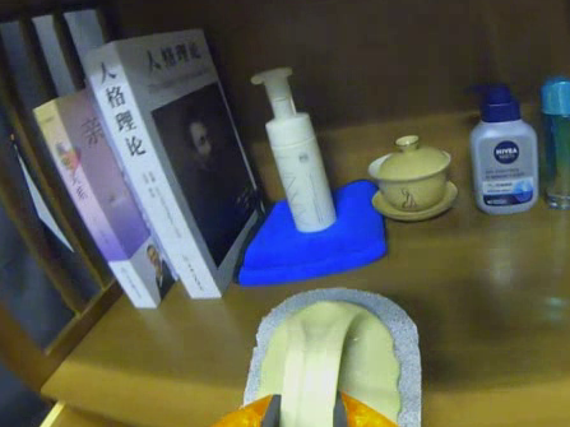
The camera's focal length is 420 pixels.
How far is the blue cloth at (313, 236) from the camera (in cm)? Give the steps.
Physical size ≈ 13.2 cm
Edges: (244, 256), (381, 217)
Size in pixels = √((381 − 244)² + (256 − 217)²) = 142 px
Distance = focal length × physical size ÷ size in pixels = 420 × 13.2 ÷ 142 = 39.0 cm
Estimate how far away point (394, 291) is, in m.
0.319
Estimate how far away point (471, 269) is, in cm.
31.8
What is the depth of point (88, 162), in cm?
31.1
